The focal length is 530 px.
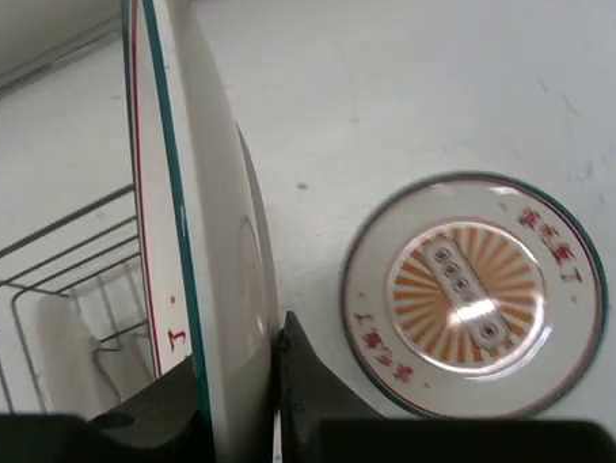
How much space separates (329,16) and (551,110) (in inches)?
8.40

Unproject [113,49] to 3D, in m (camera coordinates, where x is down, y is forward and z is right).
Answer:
(-0.187, 0.549, -0.201)

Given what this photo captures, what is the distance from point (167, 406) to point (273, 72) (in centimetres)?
46.2

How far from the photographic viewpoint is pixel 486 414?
41.8 cm

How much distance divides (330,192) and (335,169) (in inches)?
0.84

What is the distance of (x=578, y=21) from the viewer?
1.500 ft

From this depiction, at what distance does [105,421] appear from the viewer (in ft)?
0.23

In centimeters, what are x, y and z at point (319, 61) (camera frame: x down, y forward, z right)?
(-15.5, 49.9, 1.0)

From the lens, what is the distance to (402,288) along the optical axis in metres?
0.45

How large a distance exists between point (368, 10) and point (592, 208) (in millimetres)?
259

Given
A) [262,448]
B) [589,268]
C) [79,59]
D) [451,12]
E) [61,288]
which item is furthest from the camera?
[79,59]

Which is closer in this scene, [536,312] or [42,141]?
[536,312]

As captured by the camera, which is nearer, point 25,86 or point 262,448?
point 262,448

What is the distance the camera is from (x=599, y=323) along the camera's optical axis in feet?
1.35

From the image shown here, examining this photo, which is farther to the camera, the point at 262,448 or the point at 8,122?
the point at 8,122

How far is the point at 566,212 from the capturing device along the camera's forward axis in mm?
429

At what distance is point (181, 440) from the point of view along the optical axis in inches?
2.45

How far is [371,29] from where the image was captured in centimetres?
49.4

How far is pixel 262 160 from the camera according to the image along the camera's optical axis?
495mm

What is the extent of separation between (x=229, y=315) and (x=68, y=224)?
1.611 feet

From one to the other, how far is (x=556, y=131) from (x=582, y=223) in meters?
0.08

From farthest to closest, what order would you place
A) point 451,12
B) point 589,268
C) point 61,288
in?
point 61,288
point 451,12
point 589,268

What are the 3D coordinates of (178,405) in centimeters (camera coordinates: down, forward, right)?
(2.7, 8.1, -2.0)
